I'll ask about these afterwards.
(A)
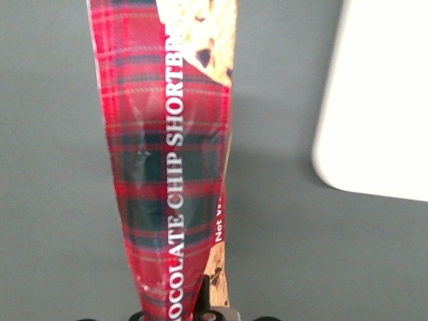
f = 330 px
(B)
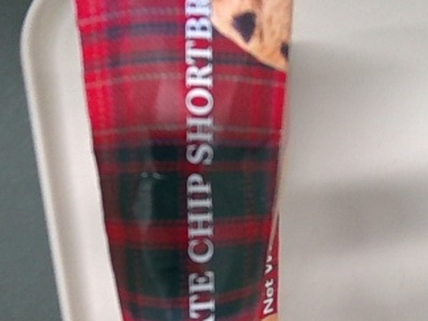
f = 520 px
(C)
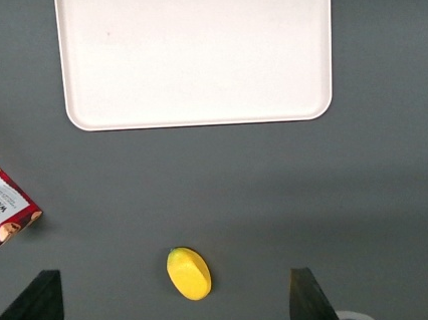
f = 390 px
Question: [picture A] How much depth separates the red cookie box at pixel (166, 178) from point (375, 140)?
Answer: Point (375, 140) sits 8.9 in further back.

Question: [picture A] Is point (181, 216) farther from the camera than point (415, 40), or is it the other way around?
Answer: point (415, 40)

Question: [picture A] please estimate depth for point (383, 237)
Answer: Point (383, 237) sits about 12.6 in away.

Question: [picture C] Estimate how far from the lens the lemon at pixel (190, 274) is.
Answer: Looks like 22.2 in.

